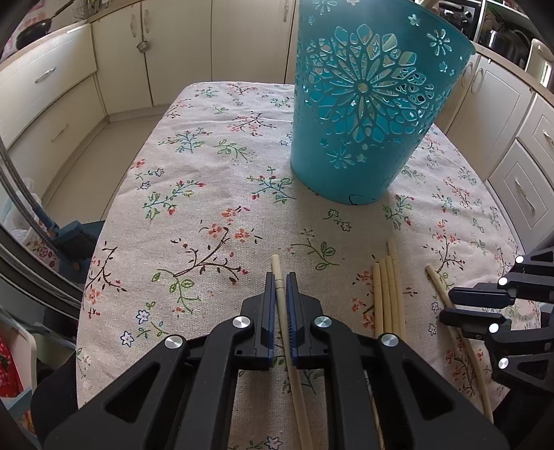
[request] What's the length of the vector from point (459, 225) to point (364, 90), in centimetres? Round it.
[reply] 19 cm
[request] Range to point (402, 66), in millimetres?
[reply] 74 mm
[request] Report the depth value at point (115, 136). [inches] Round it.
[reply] 36 in
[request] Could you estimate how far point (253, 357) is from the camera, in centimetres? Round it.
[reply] 7 cm
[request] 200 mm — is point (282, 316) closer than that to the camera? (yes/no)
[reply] yes
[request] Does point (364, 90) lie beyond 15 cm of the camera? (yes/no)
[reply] no
